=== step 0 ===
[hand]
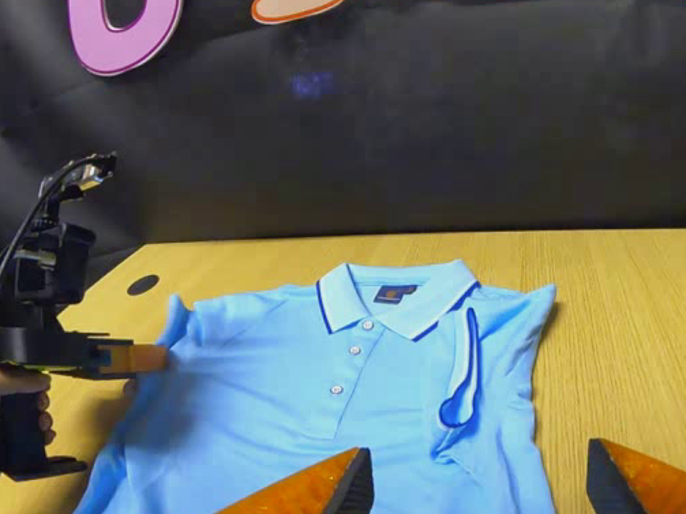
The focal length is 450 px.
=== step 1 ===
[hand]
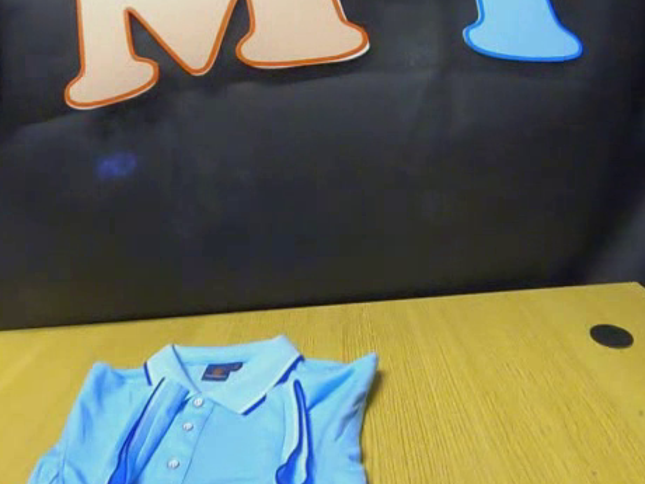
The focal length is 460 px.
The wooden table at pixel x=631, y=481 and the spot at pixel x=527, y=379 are 161 millimetres apart.
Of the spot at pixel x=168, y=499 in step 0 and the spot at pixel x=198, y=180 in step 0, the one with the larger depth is the spot at pixel x=198, y=180 in step 0.
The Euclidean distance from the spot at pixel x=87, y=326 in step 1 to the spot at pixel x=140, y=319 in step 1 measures 88 millimetres.
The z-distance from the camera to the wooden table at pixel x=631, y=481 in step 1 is 229 millimetres.
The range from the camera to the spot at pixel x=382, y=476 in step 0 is 253 millimetres.
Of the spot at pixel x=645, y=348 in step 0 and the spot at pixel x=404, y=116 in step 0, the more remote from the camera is the spot at pixel x=404, y=116 in step 0.
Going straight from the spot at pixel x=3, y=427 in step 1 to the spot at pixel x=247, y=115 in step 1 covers 471 millimetres.
